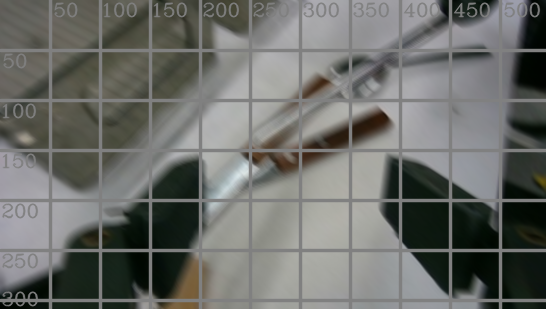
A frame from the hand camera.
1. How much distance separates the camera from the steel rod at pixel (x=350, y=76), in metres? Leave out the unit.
0.158
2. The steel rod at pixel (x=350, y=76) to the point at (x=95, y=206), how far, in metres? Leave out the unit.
0.171
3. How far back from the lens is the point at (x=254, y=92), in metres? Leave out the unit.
0.228
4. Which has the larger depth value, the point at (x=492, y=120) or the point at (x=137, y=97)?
point at (x=492, y=120)
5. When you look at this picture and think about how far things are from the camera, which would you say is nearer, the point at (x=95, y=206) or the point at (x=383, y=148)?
point at (x=95, y=206)
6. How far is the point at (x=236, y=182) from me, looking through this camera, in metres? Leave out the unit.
0.180
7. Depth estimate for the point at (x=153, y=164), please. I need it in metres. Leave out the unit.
0.188
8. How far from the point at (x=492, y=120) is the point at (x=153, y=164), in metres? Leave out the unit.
0.275
